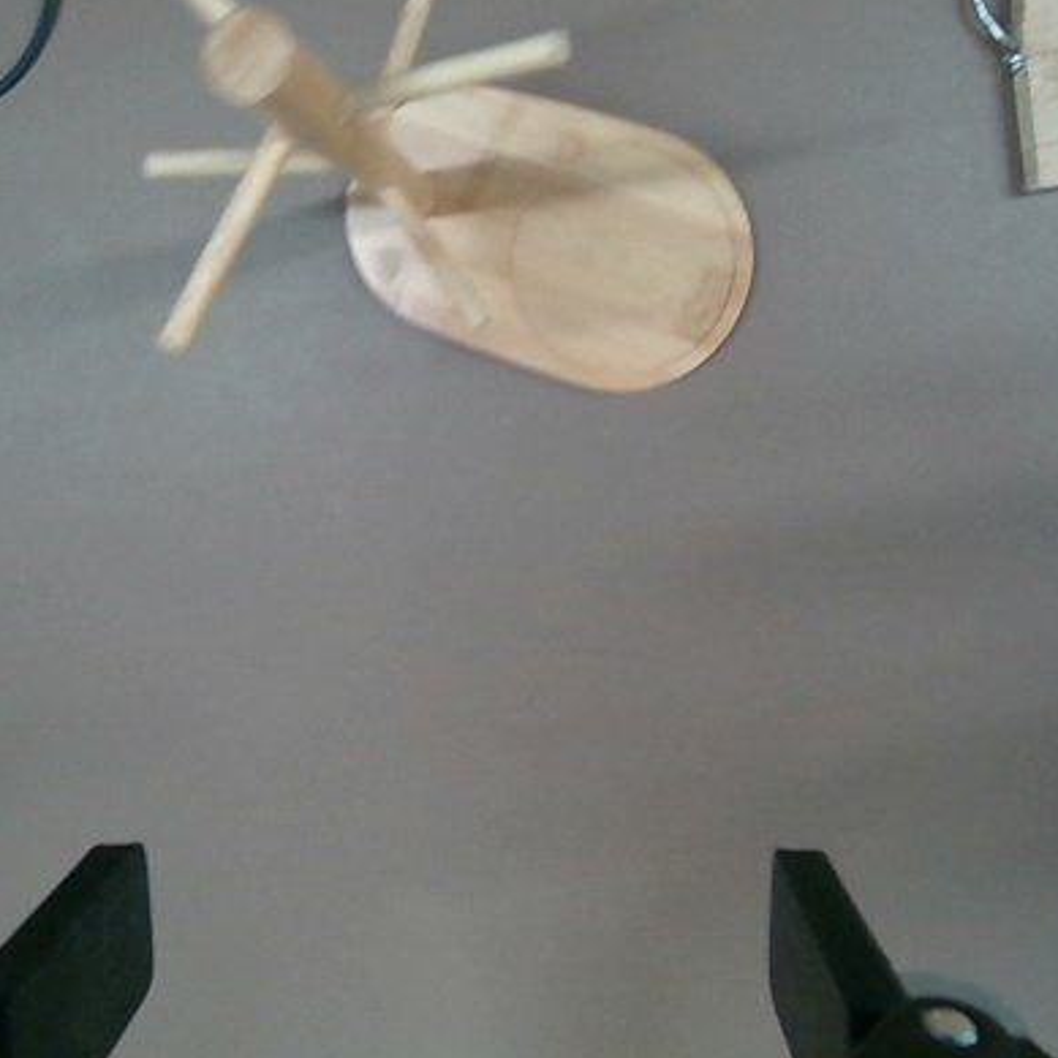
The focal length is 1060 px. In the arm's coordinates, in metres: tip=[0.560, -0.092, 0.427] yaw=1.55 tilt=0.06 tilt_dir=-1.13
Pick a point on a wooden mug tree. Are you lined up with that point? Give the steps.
Wooden mug tree: at (556, 240)
Going straight down, the gripper lands at: (548, 535)
Offset right in the picture ≈ 0.007 m
Offset up in the picture ≈ 0.160 m
Picture right, in the arm's axes = (cos(yaw), sin(yaw)) = (cos(1.55), sin(1.55)) = (0.021, 1.000)
Picture up, in the arm's axes = (-sin(yaw), cos(yaw)) = (-1.000, 0.021)
Move = offset right × picture right + offset up × picture up = 0.007 × (0.021, 1.000) + 0.160 × (-1.000, 0.021) = (-0.160, 0.010) m
New position = tip + move = (0.560, -0.092) + (-0.160, 0.010) = (0.400, -0.082) m
Length of the move = √((-0.160)² + 0.010²) = 0.160 m
Lined up (within 0.02 m)? 0.160 ≥ 0.02, so no
